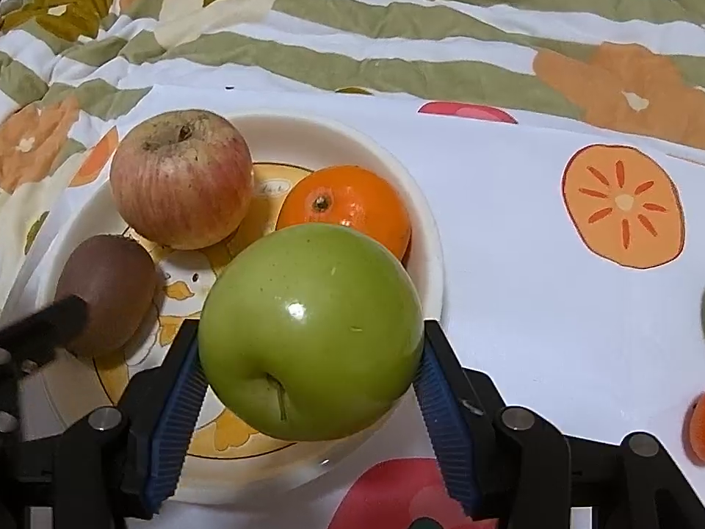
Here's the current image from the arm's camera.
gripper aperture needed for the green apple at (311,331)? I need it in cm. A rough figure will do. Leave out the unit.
5
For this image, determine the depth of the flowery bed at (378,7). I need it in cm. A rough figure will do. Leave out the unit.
66
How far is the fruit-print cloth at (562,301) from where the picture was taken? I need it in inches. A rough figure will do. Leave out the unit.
7
